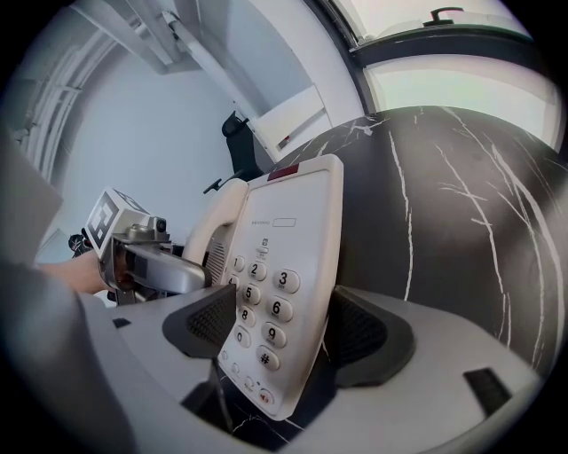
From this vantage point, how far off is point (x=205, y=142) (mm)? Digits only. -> 1166
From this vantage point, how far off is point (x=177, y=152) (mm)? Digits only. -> 1102
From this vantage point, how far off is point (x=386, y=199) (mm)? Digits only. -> 125
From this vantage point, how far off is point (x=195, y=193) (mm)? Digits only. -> 1385
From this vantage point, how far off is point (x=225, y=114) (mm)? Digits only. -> 1099
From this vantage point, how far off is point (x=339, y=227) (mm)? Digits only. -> 84
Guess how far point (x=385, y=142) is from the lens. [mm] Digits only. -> 173
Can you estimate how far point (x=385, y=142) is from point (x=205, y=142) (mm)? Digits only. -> 1600
